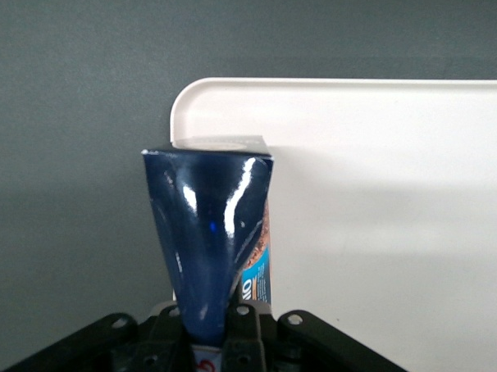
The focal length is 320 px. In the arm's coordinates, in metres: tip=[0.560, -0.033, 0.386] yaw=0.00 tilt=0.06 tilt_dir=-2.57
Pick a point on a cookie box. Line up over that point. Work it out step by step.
Cookie box: pixel (211, 233)
Where the gripper would land: (224, 228)
Offset right in the picture ≈ 0.007 m (measured in the arm's xy plane; from this camera angle, the point appears left of the landing spot)
Offset up in the picture ≈ 0.047 m
Picture right, in the arm's axes = (cos(yaw), sin(yaw)) = (cos(0.00), sin(0.00)) = (1.000, 0.000)
Picture up, in the arm's axes = (-sin(yaw), cos(yaw)) = (0.000, 1.000)
Move = offset right × picture right + offset up × picture up = 0.007 × (1.000, 0.000) + 0.047 × (0.000, 1.000) = (0.007, 0.047) m
Target = tip + move = (0.560, -0.033) + (0.007, 0.047) = (0.567, 0.014) m
Length of the move = √(0.007² + 0.047²) = 0.048 m
Already lined up (within 0.02 m)? 0.048 ≥ 0.02, so no
